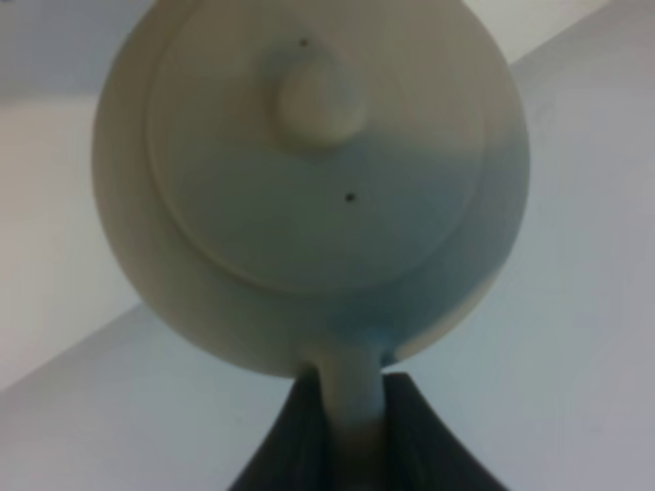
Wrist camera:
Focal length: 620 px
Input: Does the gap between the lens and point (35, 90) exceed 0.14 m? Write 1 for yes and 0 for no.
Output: 1
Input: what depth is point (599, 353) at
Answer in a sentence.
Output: From the look of it, point (599, 353) is 0.471 m from the camera.
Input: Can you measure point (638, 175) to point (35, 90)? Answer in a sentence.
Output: Point (35, 90) lies at a distance from point (638, 175) of about 0.442 m.
